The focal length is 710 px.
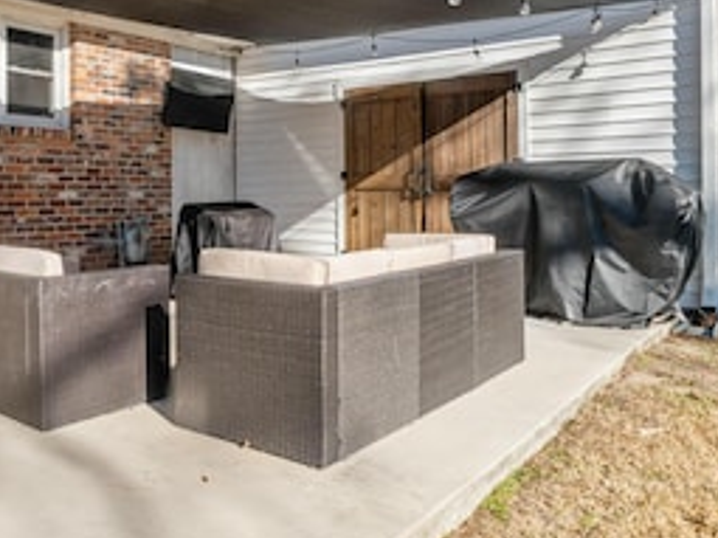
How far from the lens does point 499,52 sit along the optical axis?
21.4 feet

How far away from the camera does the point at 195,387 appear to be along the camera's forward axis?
2.65 meters

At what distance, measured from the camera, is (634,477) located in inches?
115

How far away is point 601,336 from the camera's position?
5.05 metres

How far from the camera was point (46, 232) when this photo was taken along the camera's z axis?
567cm

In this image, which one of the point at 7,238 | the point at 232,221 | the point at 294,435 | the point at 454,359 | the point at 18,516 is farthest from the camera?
the point at 232,221

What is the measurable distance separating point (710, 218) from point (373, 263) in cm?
382

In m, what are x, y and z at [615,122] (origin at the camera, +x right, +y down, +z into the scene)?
(1.89, -1.19, 6.07)

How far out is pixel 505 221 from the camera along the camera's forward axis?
5591mm

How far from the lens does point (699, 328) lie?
5627mm

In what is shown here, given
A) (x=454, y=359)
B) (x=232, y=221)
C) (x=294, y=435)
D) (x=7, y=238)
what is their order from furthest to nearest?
(x=232, y=221), (x=7, y=238), (x=454, y=359), (x=294, y=435)

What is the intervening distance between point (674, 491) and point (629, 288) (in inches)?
110

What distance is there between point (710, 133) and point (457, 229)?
184cm

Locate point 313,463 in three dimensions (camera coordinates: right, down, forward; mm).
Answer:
(-183, 636, 2444)

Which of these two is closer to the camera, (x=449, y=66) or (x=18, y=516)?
(x=18, y=516)

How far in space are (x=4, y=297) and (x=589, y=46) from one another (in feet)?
16.9

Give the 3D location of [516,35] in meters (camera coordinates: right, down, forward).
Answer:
(1.26, -2.05, 6.42)

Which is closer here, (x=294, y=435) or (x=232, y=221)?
(x=294, y=435)

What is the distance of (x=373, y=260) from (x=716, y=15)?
4.14m

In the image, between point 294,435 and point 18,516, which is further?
point 294,435

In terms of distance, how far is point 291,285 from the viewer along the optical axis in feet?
8.10

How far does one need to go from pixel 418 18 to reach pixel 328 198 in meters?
2.50

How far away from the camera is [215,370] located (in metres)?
2.61
